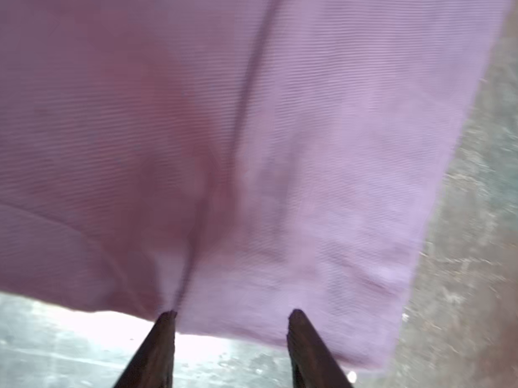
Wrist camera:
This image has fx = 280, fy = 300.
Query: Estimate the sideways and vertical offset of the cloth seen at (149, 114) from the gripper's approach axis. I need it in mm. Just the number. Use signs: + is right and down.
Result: (-35, -52)
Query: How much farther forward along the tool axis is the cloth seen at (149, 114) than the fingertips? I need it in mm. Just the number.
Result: 54
